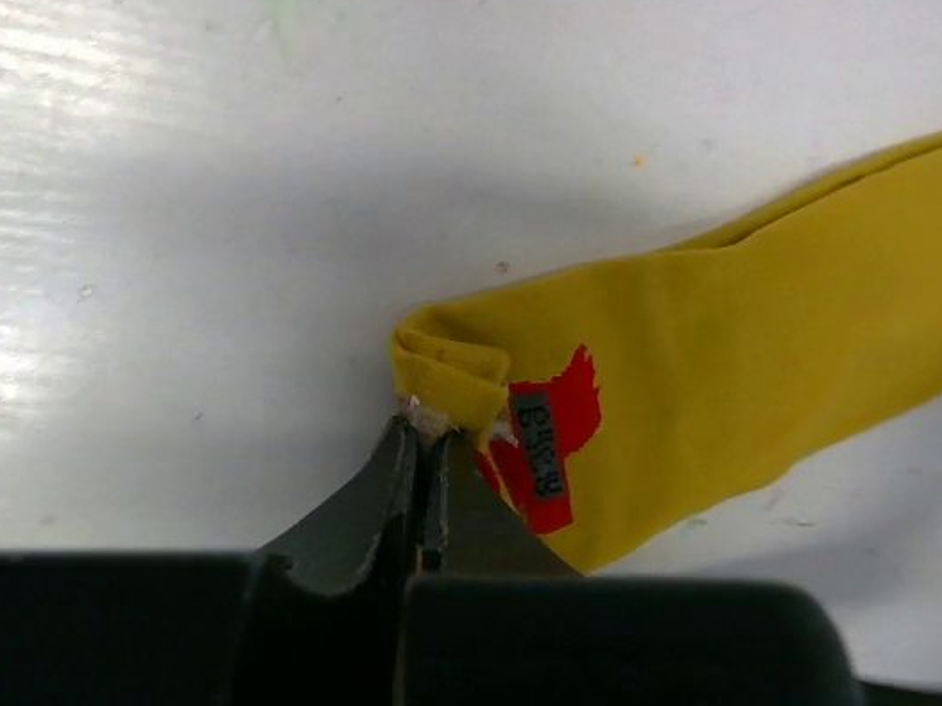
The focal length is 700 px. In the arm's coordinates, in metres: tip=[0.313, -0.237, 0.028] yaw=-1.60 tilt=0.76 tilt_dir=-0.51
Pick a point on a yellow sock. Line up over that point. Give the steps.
Yellow sock: at (629, 393)
Where the gripper would land: (404, 410)
Offset right in the picture ~ 0.059 m
Offset up in the picture ~ -0.001 m
Picture right, in the arm's axes = (cos(yaw), sin(yaw)) = (cos(-1.60), sin(-1.60)) = (-0.029, -1.000)
Picture up, in the arm's axes = (-sin(yaw), cos(yaw)) = (1.000, -0.029)
Move = offset right * picture right + offset up * picture up = 0.059 * (-0.029, -1.000) + (-0.001) * (1.000, -0.029) = (-0.003, -0.059) m
Goal = tip + move = (0.313, -0.237) + (-0.003, -0.059) = (0.310, -0.296) m
Distance to move = sqrt((-0.003)**2 + (-0.059)**2) = 0.059 m
Lined up before moving (within 0.02 m)? 0.059 >= 0.02, so no
